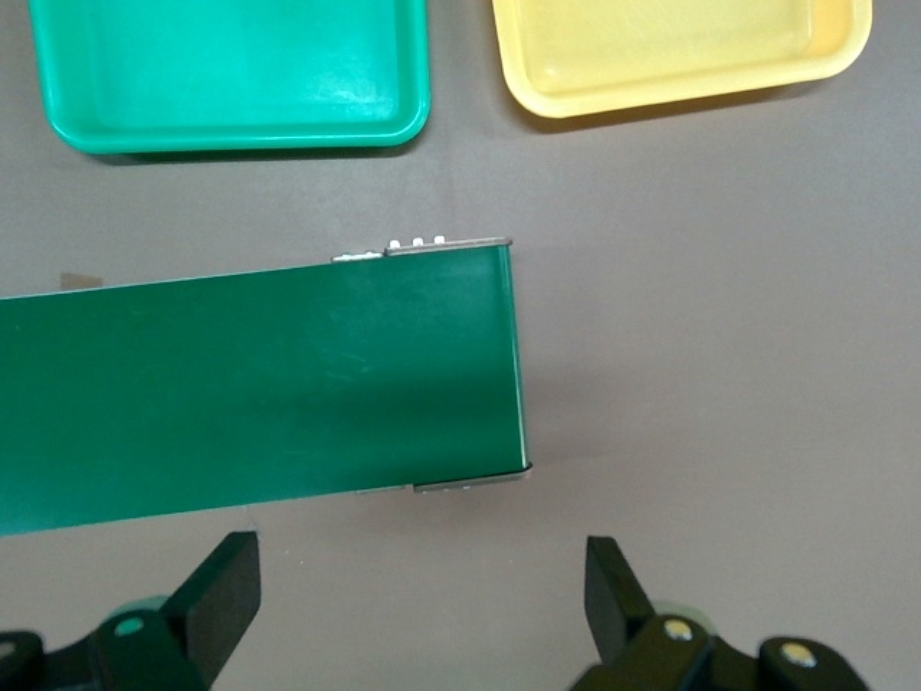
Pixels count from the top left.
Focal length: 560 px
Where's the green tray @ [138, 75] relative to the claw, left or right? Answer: Measured against the claw, the green tray @ [138, 75] lies left.
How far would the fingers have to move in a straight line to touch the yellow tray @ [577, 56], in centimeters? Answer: The gap from the gripper tips to the yellow tray @ [577, 56] is around 37.4 centimetres.
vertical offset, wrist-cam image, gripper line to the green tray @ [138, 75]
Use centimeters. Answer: On the wrist cam picture, the green tray @ [138, 75] is away from where the fingers aim, vertically, by 22.3 centimetres up.
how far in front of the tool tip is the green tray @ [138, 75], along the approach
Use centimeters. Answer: Along the gripper's pointing direction, the green tray @ [138, 75] lies ahead of the fingertips by 25.1 centimetres.
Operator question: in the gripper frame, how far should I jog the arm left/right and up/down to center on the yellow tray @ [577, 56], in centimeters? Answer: The sideways and vertical offset from the gripper's axis to the yellow tray @ [577, 56] is 9.6 centimetres right and 24.2 centimetres up.
